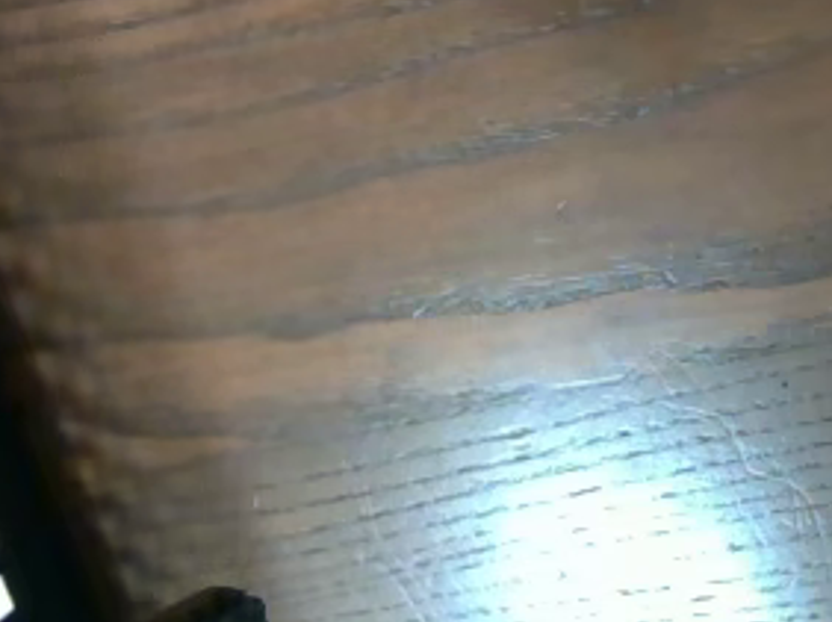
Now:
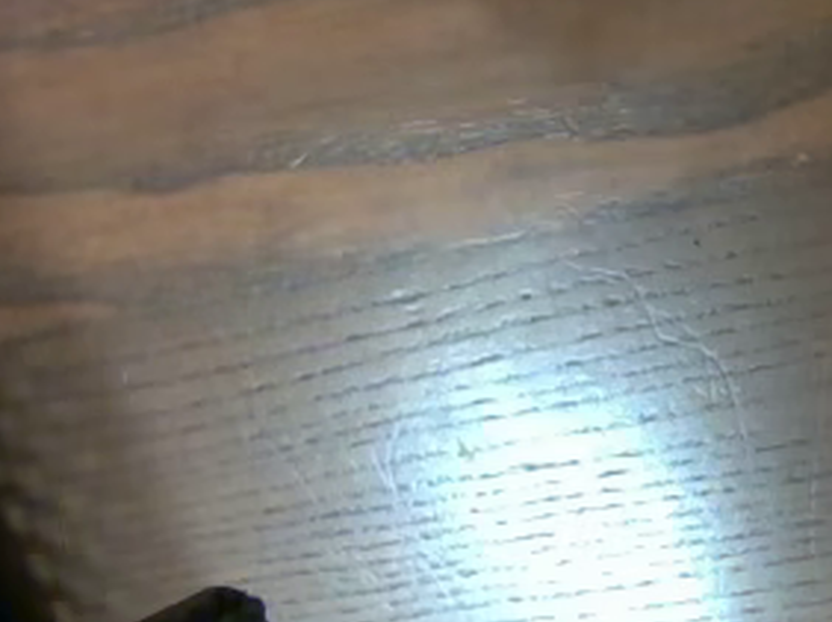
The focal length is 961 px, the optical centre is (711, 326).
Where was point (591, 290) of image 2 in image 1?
[685, 427]
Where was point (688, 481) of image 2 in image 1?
[776, 608]
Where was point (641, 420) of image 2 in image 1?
[731, 548]
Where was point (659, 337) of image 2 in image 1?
[748, 471]
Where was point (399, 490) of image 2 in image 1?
[501, 612]
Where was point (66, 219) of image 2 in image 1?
[213, 361]
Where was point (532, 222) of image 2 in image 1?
[632, 365]
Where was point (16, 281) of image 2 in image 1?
[165, 416]
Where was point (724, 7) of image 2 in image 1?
[811, 172]
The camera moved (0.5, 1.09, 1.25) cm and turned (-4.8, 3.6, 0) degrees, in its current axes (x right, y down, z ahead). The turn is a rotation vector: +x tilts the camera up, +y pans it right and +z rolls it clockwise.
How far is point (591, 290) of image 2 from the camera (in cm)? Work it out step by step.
Same point in image 1: (685, 427)
Lens distortion: small
Without the rotation = (685, 427) rotated by (4.8, -3.6, 0) degrees = (625, 346)
Shift in y = 346 − 290 = 56 px
Pixels from centre = 346 − 326 = 20 px
Depth = (focal length × move down − pixels from centre × move ahead) / shift = (961 × 1.09 − 20 × 1.25) / 56 = (1047.49 − 25) / 56 = 1022.49 / 56 = 18.3 cm
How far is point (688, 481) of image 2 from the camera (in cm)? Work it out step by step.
Same point in image 1: (776, 608)
Lens distortion: small
Without the rotation = (776, 608) rotated by (4.8, -3.6, 0) degrees = (715, 522)
Shift in y = 522 − 481 = 41 px
Pixels from centre = 522 − 326 = 196 px
Depth = (focal length × move down − pixels from centre × move ahead) / shift = (961 × 1.09 − 196 × 1.25) / 41 = (1047.49 − 245) / 41 = 802.49 / 41 = 19.6 cm
